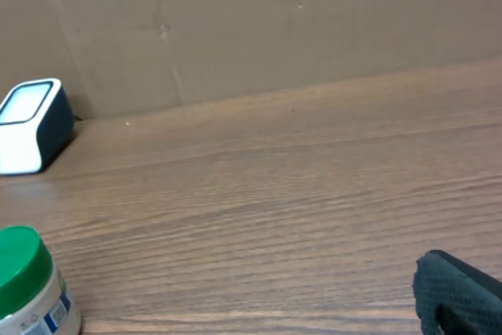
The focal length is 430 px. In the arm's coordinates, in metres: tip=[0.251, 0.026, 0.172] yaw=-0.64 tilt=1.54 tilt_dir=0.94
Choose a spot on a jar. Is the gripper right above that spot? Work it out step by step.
Jar: at (32, 318)
Spot straight below the gripper: below the image
Gap right in the image ~ -0.150 m
Gap up in the image ~ 0.119 m
Image right, in the arm's axes = (cos(yaw), sin(yaw)) = (cos(-0.64), sin(-0.64)) = (0.802, -0.597)
Image up, in the arm's axes = (-sin(yaw), cos(yaw)) = (0.597, 0.802)
Move = gap right * image right + gap up * image up = -0.150 * (0.802, -0.597) + 0.119 * (0.597, 0.802) = (-0.049, 0.185) m
New position = tip + move = (0.251, 0.026) + (-0.049, 0.185) = (0.202, 0.211) m
Distance to move = sqrt((-0.049)**2 + 0.185**2) = 0.191 m
Lined up (within 0.02 m)? 0.191 >= 0.02, so no
